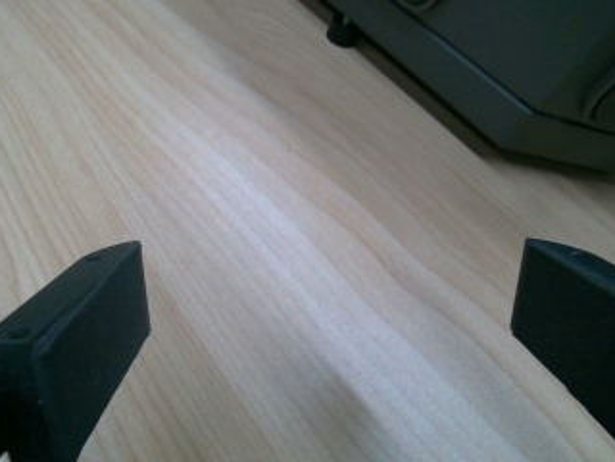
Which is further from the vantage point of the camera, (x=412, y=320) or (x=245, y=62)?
(x=245, y=62)

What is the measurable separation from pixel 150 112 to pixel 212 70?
5.3 centimetres

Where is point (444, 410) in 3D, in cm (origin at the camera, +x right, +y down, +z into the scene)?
(5.5, 7.2, 16.9)

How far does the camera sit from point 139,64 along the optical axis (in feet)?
0.75

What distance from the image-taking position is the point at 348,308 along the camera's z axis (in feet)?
0.60

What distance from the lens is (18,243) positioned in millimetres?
155

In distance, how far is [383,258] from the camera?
0.667 feet

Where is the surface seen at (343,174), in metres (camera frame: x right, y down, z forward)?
(0.019, -0.031, 0.229)

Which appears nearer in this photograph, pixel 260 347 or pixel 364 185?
pixel 260 347

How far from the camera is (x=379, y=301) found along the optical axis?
0.19 m

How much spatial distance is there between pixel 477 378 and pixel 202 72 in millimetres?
214

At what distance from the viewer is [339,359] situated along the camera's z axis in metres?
0.17

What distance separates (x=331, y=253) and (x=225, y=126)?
90 mm

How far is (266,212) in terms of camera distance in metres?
0.20

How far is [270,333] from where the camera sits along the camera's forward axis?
0.17m

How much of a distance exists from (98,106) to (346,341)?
0.538ft
